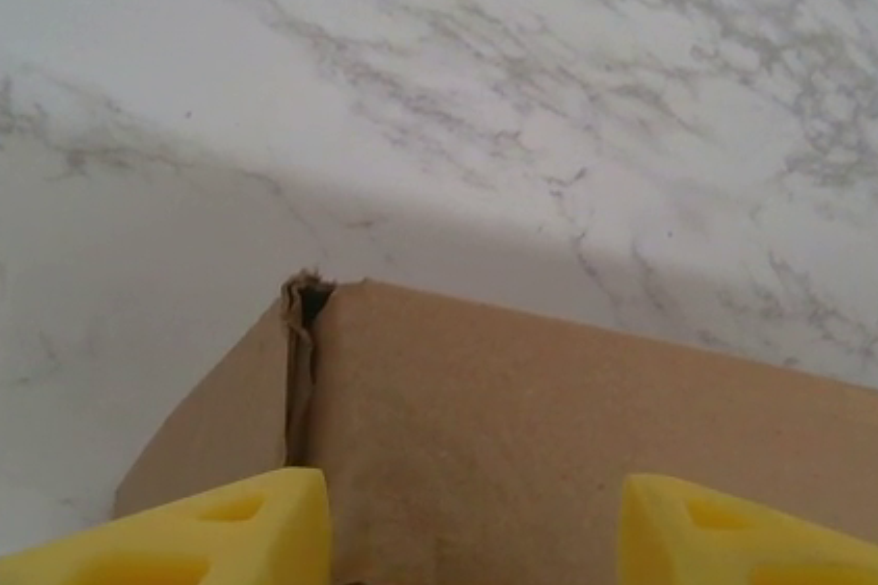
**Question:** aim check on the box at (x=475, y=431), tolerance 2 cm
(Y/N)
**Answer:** Y

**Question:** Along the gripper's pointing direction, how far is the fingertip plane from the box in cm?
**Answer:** approx. 2.5 cm

